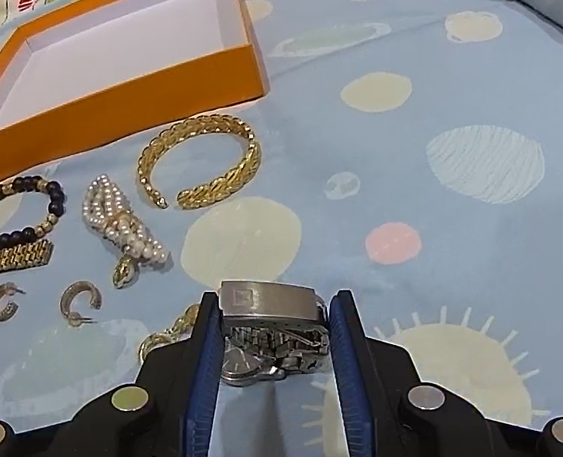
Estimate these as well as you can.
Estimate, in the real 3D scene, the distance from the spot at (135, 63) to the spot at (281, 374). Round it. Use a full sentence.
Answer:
The Euclidean distance from the spot at (135, 63) to the spot at (281, 374) measures 0.25 meters.
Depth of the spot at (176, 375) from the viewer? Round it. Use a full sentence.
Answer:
By my estimate, the spot at (176, 375) is 0.08 meters from the camera.
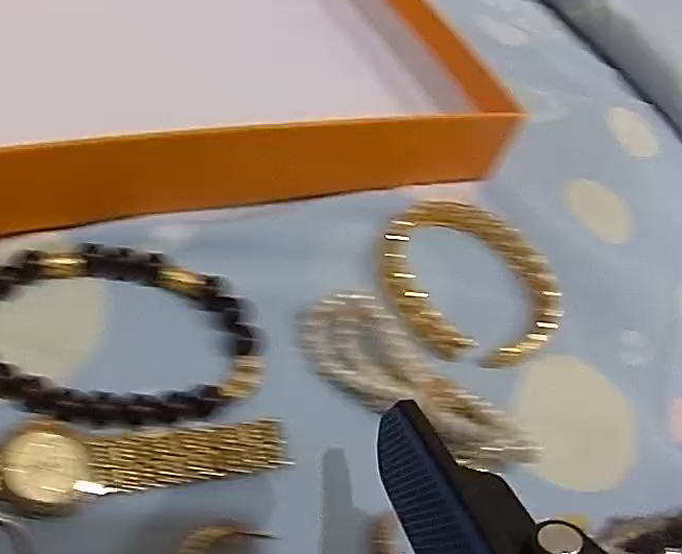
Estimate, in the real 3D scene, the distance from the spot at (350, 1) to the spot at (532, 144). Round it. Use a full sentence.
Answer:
The Euclidean distance from the spot at (350, 1) to the spot at (532, 144) measures 0.11 meters.
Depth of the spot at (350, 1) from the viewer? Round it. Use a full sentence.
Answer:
By my estimate, the spot at (350, 1) is 0.28 meters from the camera.
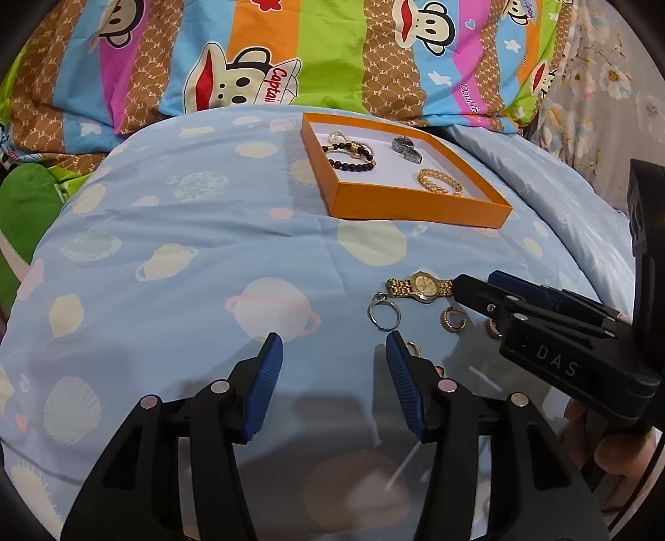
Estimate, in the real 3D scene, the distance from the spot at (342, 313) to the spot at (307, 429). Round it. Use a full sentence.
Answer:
The Euclidean distance from the spot at (342, 313) to the spot at (307, 429) measures 0.07 meters.
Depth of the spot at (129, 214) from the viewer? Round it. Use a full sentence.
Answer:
By my estimate, the spot at (129, 214) is 0.16 meters from the camera.
